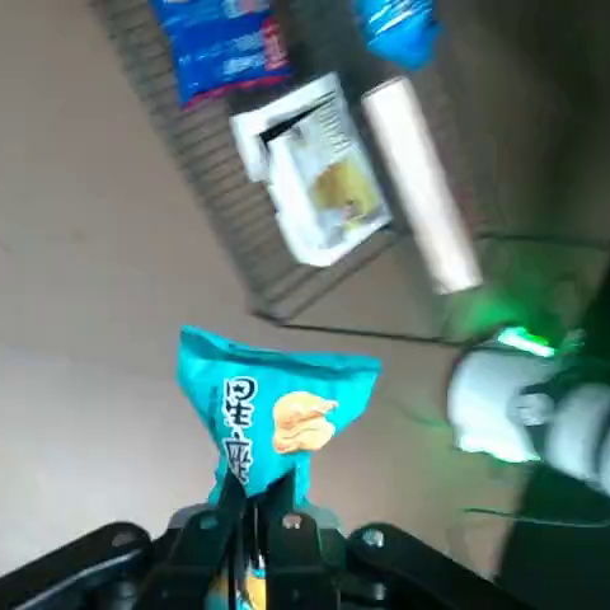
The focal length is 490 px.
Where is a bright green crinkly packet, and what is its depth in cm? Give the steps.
Location: (271, 406)
Opposite edges: (256, 493), (280, 353)
Apparent size = √((280 − 256)² + (493 − 353)²) = 142 px
True size ≈ 3.8 cm
Depth = focal length × true size ÷ apparent size = 490 × 3.8 ÷ 142 = 13.1 cm
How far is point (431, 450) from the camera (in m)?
0.68
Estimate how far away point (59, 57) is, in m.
0.39
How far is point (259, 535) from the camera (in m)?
0.12
